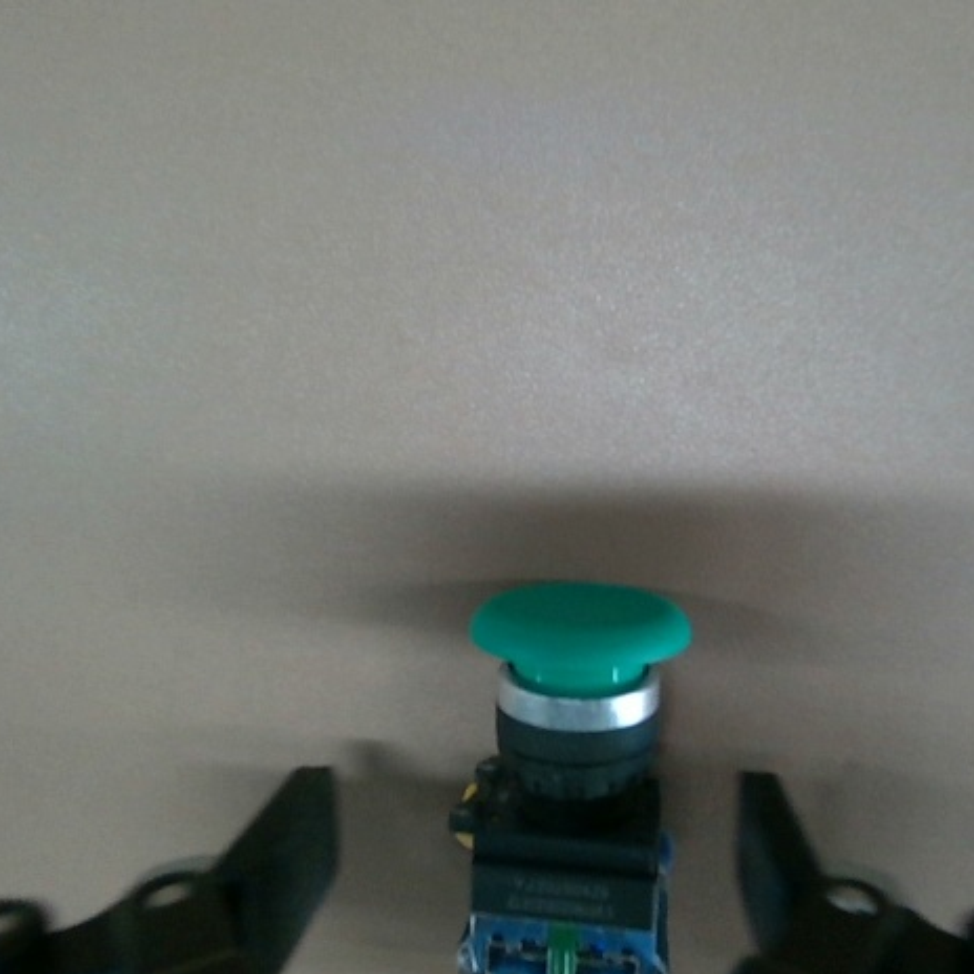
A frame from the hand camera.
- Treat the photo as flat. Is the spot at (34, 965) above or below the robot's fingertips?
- Below.
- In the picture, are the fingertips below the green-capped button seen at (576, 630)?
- Yes.
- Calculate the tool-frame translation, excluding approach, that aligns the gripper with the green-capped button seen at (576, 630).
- 0.7 cm to the right; 4.1 cm up.
